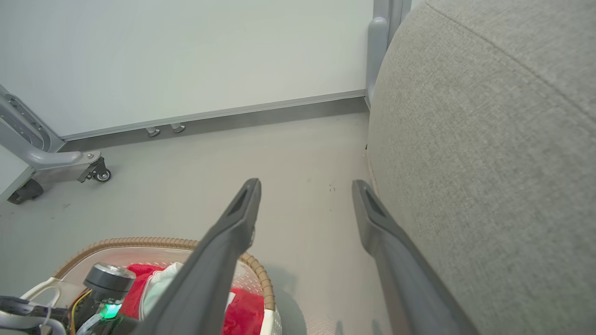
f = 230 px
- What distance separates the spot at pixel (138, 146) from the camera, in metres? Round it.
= 0.71
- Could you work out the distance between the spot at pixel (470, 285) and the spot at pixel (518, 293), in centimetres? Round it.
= 3
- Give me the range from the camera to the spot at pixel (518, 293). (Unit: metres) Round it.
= 0.09
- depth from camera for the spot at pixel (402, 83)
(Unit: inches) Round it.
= 8
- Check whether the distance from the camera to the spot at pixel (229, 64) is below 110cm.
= Yep.
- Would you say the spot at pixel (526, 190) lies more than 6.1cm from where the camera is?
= Yep.
